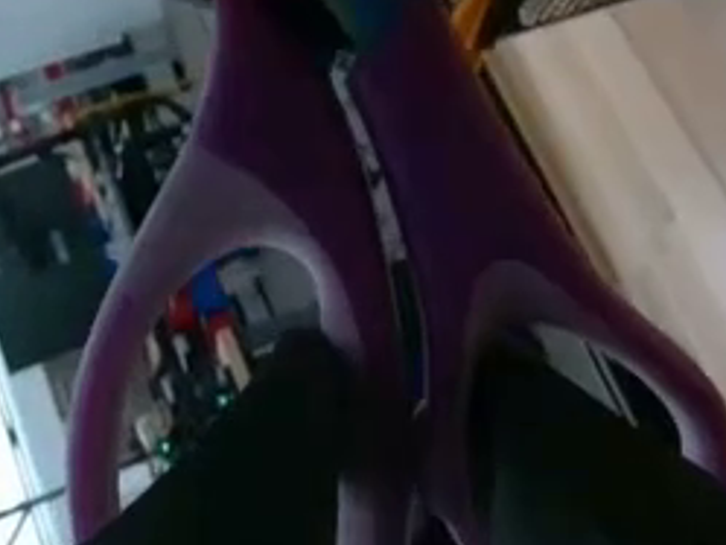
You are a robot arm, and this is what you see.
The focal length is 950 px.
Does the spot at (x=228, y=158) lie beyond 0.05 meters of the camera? yes
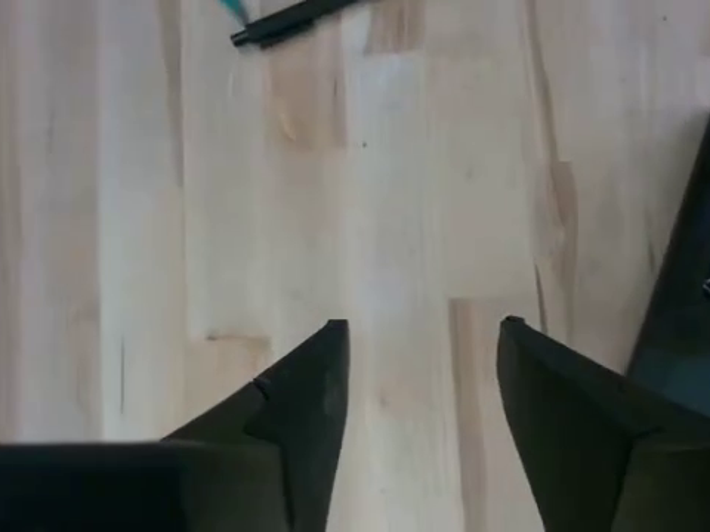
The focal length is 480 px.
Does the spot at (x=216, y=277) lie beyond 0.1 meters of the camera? yes
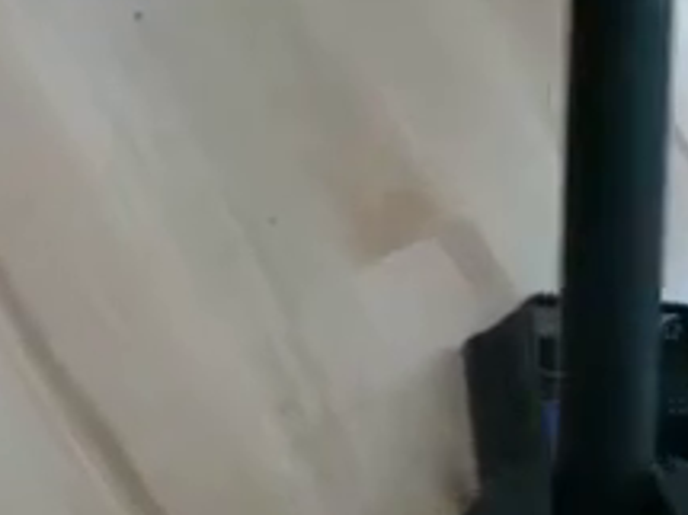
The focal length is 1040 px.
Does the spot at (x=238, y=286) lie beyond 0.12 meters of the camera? yes
